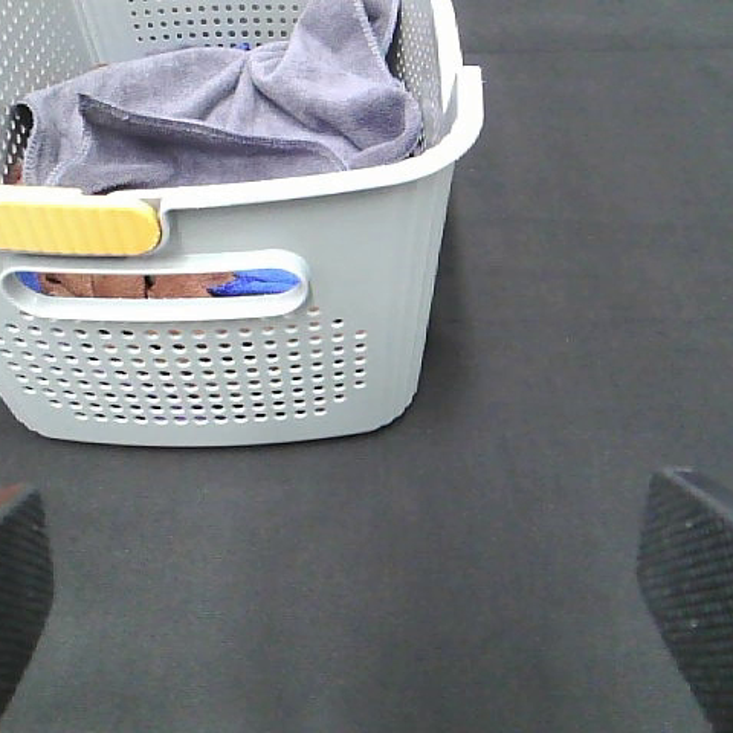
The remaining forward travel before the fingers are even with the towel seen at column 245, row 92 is four hundred twenty-seven millimetres.
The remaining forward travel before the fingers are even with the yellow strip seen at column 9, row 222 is one hundred sixty-four millimetres.
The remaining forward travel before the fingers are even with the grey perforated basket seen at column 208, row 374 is two hundred twenty-three millimetres.
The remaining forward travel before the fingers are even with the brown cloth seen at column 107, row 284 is three hundred one millimetres.
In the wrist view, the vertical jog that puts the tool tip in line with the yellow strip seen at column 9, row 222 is fourteen millimetres up.
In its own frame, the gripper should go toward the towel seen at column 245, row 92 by fifty-seven millimetres to the left and forty-four millimetres up.
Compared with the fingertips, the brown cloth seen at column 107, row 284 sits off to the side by one hundred twenty-five millimetres to the left.
